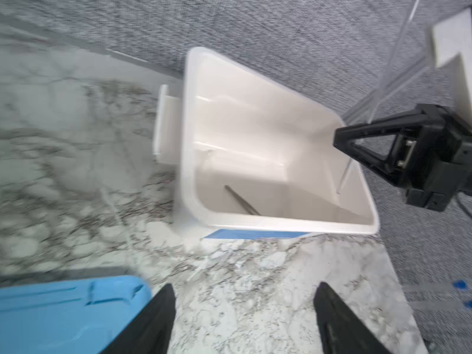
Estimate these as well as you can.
gripper close to the blue lid at pixel (70,317): should it move right or left to back off?
right
Judging by depth from the camera, is the blue lid at pixel (70,317) closer or farther than the white plastic tub at pixel (257,133)?
closer
Pretend the robot grabs the blue lid at pixel (70,317) and brings it to the white plastic tub at pixel (257,133). Does the gripper carry it left or right in the frame?
right
From the white plastic tub at pixel (257,133), is the blue lid at pixel (70,317) down or up in the frame?
down
